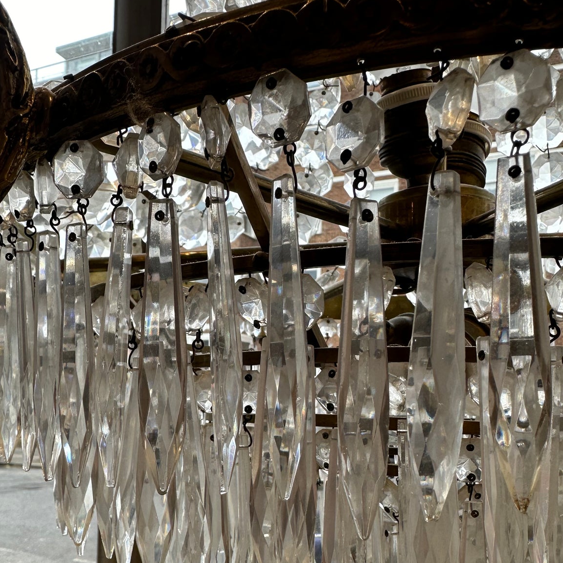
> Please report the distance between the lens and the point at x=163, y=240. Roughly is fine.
0.30 metres
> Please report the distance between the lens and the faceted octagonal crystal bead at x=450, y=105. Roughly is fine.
0.26 metres
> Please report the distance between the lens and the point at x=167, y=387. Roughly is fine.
0.31 metres
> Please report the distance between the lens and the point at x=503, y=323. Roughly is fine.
0.26 metres
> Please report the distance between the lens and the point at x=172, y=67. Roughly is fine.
0.28 metres
